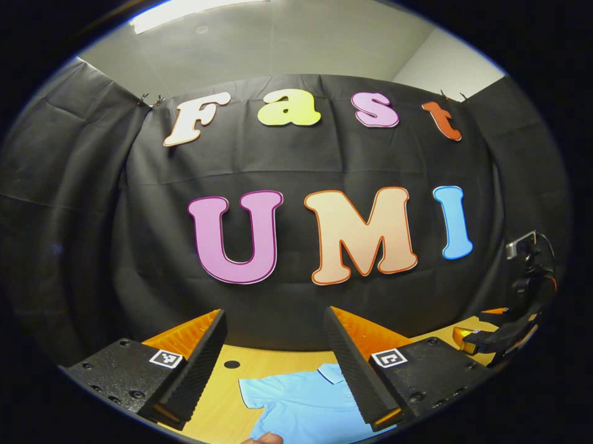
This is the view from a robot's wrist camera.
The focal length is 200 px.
(1) Point [186, 222] and point [362, 89]: which is further from the camera? Reply in plain English.
Solution: The more distant is point [362, 89].
(2) the depth at point [362, 169]? Reply in plain English.
Solution: Point [362, 169] sits about 56.9 cm away.
(3) Now find how far point [362, 169] is from point [362, 89]. Reply in plain English.
Solution: About 52.8 cm apart.
(4) please estimate depth for point [150, 211]
Reply in plain English.
Solution: About 55.8 cm from the camera.
